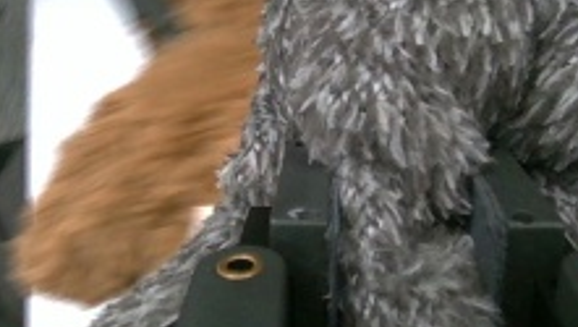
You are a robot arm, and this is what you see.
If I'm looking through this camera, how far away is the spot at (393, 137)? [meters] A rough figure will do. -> 0.09m.
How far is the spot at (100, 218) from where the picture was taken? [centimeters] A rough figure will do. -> 18cm.
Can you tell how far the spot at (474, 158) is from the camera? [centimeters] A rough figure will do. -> 9cm.
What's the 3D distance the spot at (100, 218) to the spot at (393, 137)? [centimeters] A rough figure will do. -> 12cm.
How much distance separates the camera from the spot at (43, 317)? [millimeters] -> 257mm.
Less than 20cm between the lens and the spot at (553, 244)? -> Yes.
